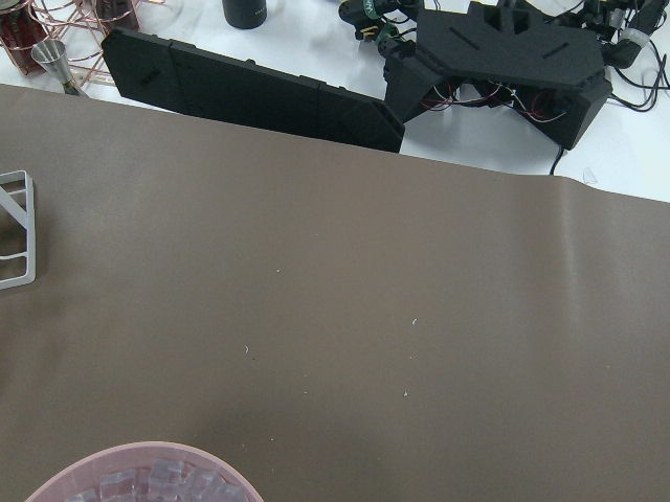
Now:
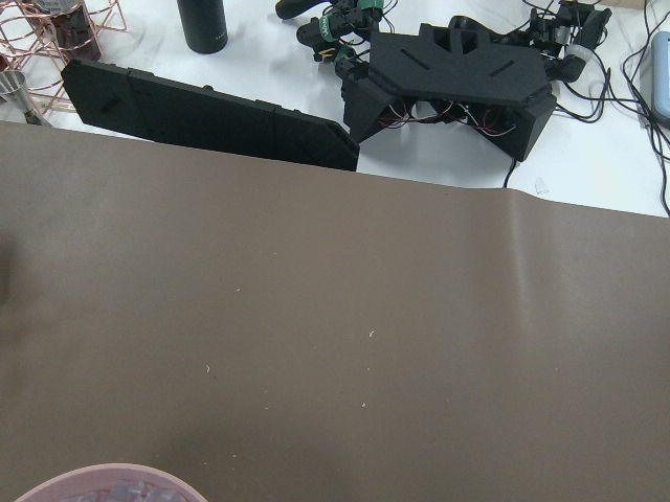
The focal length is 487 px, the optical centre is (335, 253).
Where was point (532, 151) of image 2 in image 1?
[581, 139]
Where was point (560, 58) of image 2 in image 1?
[613, 42]
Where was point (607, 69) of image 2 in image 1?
[662, 56]
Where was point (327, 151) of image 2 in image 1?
[371, 131]
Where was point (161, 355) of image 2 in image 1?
[200, 333]
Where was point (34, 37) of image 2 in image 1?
[73, 7]
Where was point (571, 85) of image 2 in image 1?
[623, 71]
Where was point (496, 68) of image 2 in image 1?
[550, 50]
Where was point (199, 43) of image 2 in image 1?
[238, 17]
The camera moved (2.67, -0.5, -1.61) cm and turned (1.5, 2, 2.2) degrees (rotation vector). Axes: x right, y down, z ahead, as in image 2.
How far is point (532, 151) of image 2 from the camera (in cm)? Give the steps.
Match in image 1: (581, 139)
Lens distortion: small
Corrected for the turn = (581, 139) rotated by (-1.5, -2, -2.2) degrees = (554, 145)
Parallax in x = 554 − 532 = 22 px
Pixels from centre = 554 − 335 = 219 px
Depth = (focal length × move right − pixels from centre × move ahead) ÷ parallax = (487 × 2.67 − 219 × (-1.61)) ÷ 22 = (1300.29 − (-352.59)) ÷ 22 = 1652.88 ÷ 22 = 75.1 cm
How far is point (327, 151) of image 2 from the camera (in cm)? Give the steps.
Match in image 1: (371, 131)
Lens distortion: small
Corrected for the turn = (371, 131) rotated by (-1.5, -2, -2.2) degrees = (349, 144)
Parallax in x = 349 − 327 = 22 px
Pixels from centre = 349 − 335 = 14 px
Depth = (focal length × move right − pixels from centre × move ahead) ÷ parallax = (487 × 2.67 − 14 × (-1.61)) ÷ 22 = (1300.29 − (-22.54)) ÷ 22 = 1322.83 ÷ 22 = 60.1 cm
